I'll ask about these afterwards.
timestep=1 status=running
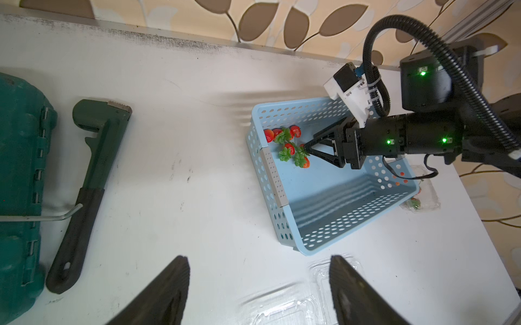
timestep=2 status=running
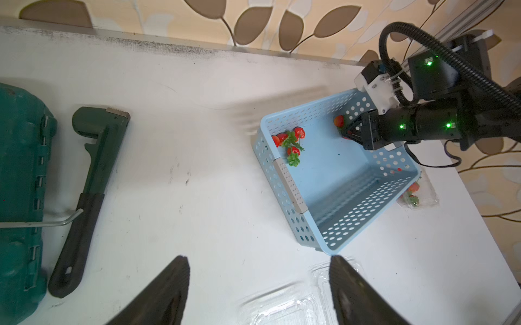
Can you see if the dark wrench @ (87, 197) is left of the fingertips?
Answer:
yes
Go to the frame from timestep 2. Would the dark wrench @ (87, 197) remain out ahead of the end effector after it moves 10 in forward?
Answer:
no
